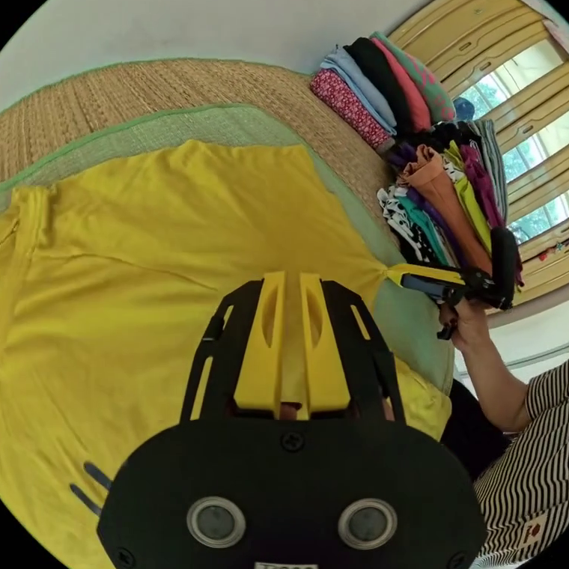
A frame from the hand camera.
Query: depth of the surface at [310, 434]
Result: 1.9 in
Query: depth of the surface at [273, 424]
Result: 2.0 in
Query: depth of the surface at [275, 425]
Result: 2.0 in
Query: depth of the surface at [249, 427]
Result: 2.0 in
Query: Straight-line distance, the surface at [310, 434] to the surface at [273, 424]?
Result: 0.4 in
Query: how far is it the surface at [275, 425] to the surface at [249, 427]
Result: 0.3 in
